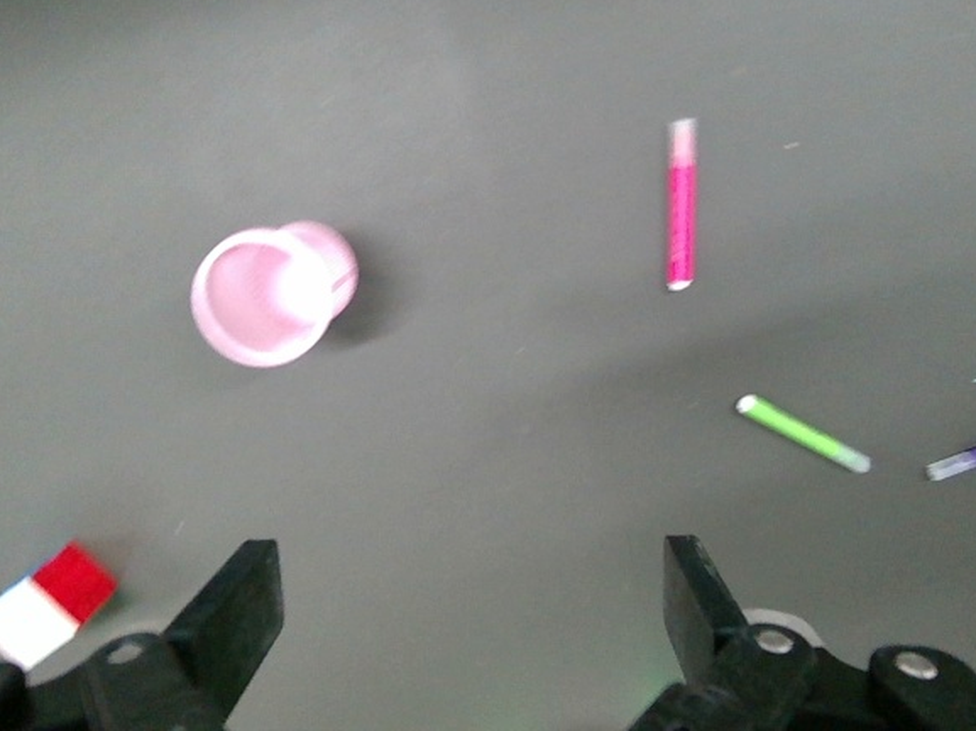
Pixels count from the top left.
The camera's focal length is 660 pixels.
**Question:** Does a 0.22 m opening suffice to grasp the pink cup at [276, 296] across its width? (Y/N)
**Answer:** Y

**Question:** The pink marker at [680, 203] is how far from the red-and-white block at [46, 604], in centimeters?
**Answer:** 61 cm

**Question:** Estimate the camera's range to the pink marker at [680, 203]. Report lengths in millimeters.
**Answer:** 525 mm

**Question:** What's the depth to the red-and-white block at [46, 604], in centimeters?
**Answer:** 54 cm

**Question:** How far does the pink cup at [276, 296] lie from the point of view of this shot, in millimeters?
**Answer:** 534 mm

